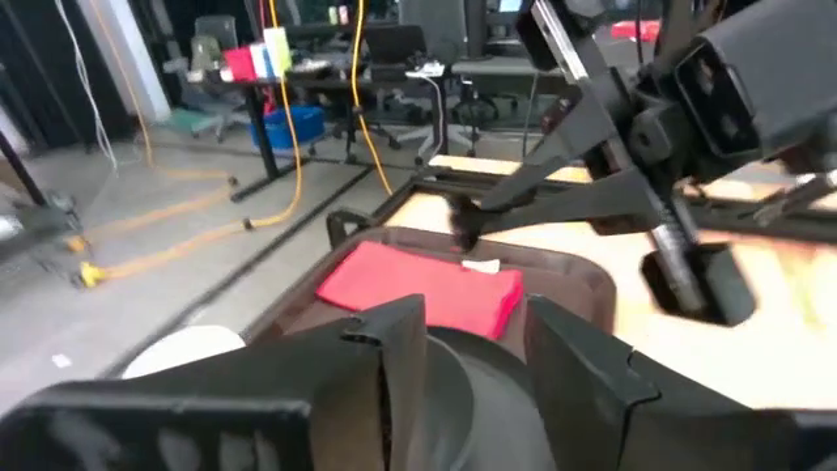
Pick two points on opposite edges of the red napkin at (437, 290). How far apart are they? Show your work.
True size ≈ 23.4 cm
Opposite edges: (335, 270), (514, 306)
Apparent size = √((514 - 335)² + (306 - 270)²) = 183 px
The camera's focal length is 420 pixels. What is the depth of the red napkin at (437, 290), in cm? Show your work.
Depth = focal length × true size / apparent size = 420 × 23.4 / 183 = 53.7 cm
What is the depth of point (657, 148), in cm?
18.6
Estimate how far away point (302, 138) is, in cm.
361.3
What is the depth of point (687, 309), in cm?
20.7
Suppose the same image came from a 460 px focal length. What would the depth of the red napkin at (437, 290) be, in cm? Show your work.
Depth = focal length × true size / apparent size = 460 × 23.4 / 183 = 58.8 cm
